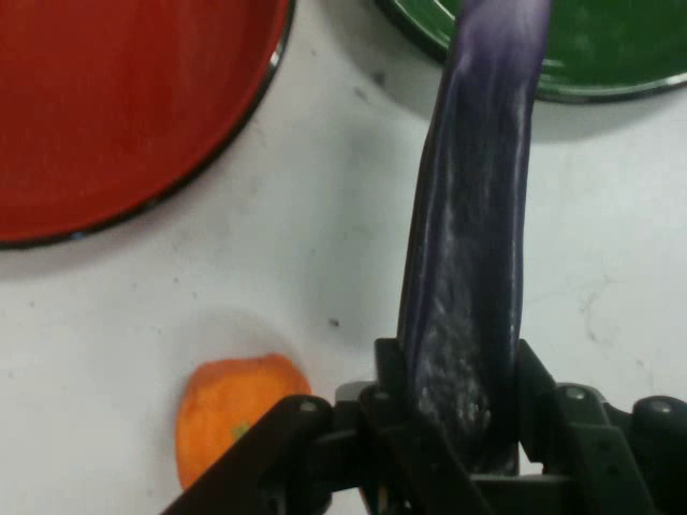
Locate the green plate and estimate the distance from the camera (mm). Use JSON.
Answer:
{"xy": [601, 54], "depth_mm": 300}

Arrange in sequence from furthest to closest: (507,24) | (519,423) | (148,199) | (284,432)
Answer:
(148,199) > (507,24) > (519,423) > (284,432)

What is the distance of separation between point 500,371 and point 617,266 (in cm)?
16.0

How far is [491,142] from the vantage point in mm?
178

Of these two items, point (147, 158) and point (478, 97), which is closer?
point (478, 97)

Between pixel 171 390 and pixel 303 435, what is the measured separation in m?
0.186

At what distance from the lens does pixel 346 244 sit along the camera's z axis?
301 millimetres

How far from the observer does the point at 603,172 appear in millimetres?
305

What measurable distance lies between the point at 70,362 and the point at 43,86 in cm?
12.9

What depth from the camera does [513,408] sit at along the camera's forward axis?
0.540 ft

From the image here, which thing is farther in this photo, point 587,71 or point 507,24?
point 587,71

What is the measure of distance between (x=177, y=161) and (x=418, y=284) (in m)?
0.159

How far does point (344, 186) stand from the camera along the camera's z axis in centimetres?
30.4

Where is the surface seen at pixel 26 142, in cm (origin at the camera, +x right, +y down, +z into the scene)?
(-14.6, -5.3, 30.1)

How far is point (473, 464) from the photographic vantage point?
163mm

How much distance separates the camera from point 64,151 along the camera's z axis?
302 millimetres

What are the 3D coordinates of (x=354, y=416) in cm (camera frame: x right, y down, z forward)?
(0.2, 3.5, 14.0)

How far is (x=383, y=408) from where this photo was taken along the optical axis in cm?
13.0

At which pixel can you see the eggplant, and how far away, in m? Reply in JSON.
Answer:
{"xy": [472, 268], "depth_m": 0.173}
